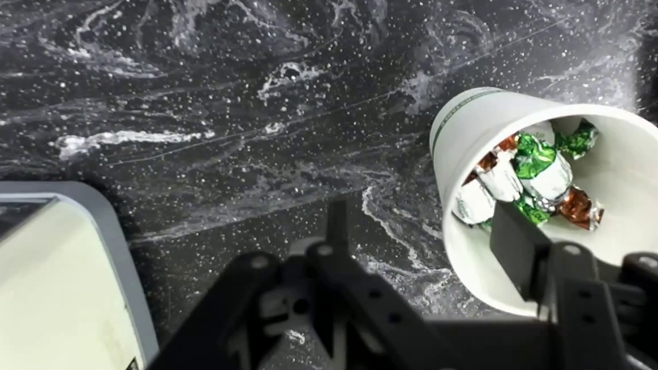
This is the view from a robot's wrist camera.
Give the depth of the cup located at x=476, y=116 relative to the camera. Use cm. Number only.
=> 19.0
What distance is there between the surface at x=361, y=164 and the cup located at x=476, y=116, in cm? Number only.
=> 8.7
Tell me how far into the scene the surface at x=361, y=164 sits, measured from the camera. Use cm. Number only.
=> 26.0
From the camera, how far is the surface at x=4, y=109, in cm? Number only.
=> 25.2
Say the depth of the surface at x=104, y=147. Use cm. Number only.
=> 26.0
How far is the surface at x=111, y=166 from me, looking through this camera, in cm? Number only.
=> 26.5
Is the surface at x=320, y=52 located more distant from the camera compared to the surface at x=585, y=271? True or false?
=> True.
